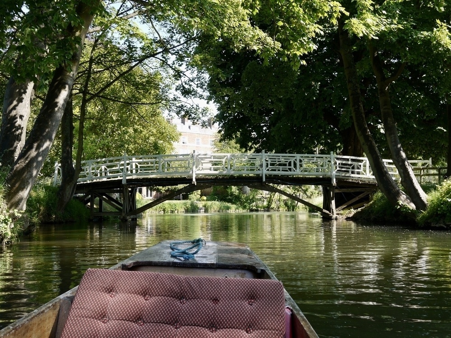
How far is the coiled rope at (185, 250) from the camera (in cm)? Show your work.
Endpoints: (169, 247), (205, 242)
Actual span ≈ 38.2 cm
Span in the image = √((205 − 169)² + (247 − 242)²) = 36 px
Focal length ≈ 460 px
Depth = focal length × actual span / span in the image = 460 × 38.2 / 36 = 488.1 cm
